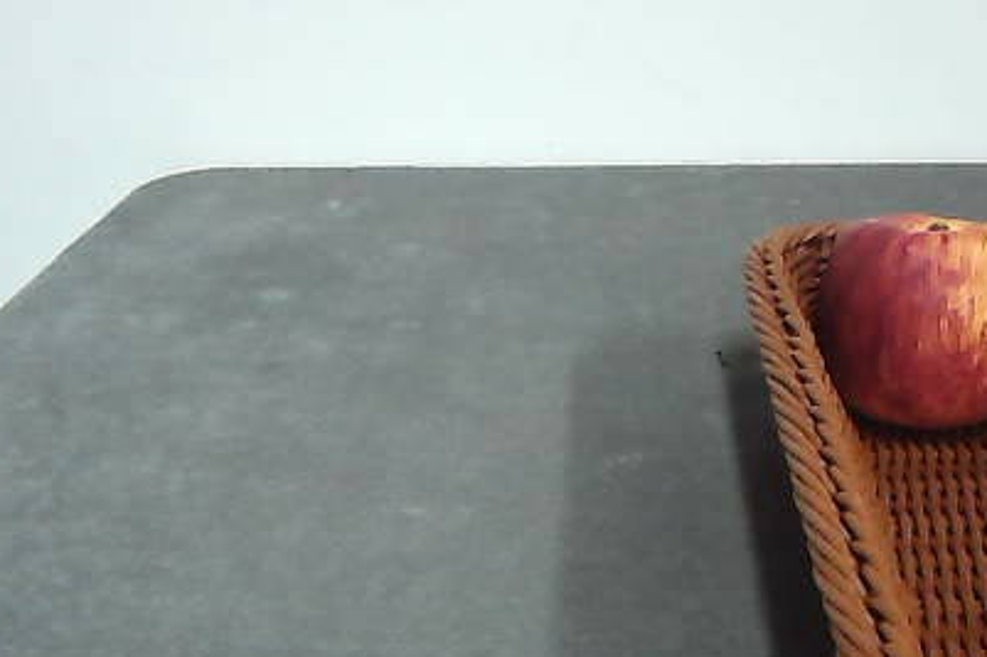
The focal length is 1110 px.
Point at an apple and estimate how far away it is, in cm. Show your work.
Location: (929, 308)
Edges: (930, 215), (930, 426)
Size in the image = 426 − 215 = 211 px
Real size ≈ 6.9 cm
Depth = focal length × real size / size in the image = 1110 × 6.9 / 211 = 36.3 cm
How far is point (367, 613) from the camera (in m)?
0.331
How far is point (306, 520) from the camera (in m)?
0.375
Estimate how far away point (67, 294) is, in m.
0.562
